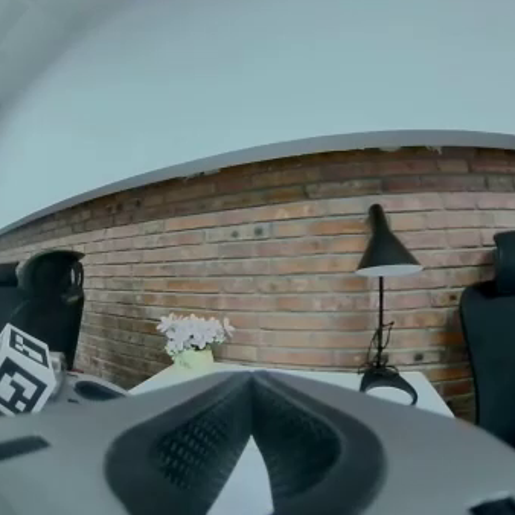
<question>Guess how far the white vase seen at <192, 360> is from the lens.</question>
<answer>around 0.679 m</answer>
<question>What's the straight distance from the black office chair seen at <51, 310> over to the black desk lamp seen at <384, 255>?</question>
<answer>around 0.967 m</answer>
